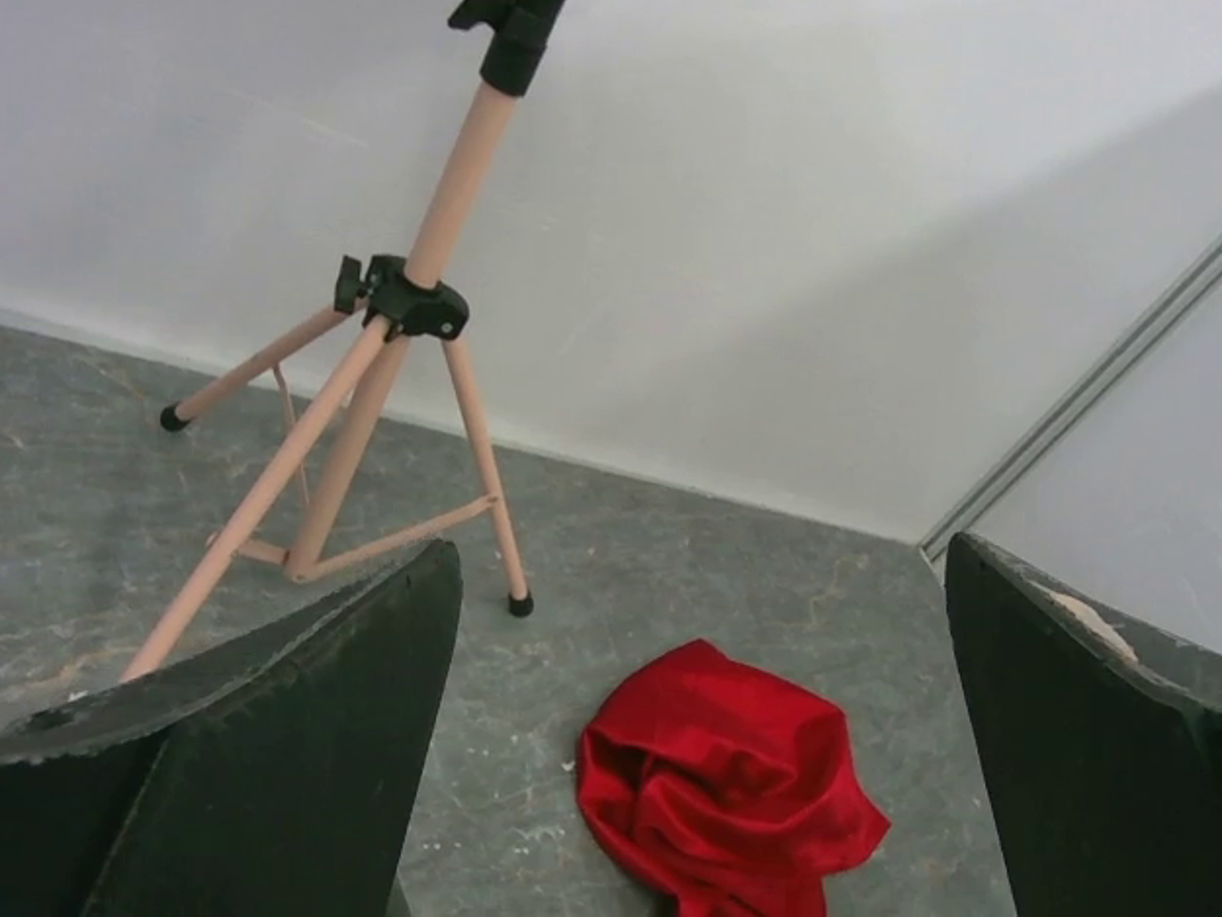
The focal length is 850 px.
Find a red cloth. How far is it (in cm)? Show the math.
Position in the image: (728, 810)
Edge pixels: (610, 696), (835, 871)
Span in the image = √((835 - 610)² + (871 - 696)²) = 285 px
Actual span ≈ 22.5 cm
Distance = focal length × actual span / span in the image = 850 × 22.5 / 285 = 67.1 cm
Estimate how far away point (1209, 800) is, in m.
0.071
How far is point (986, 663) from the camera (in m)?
0.127
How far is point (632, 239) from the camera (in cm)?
78.5
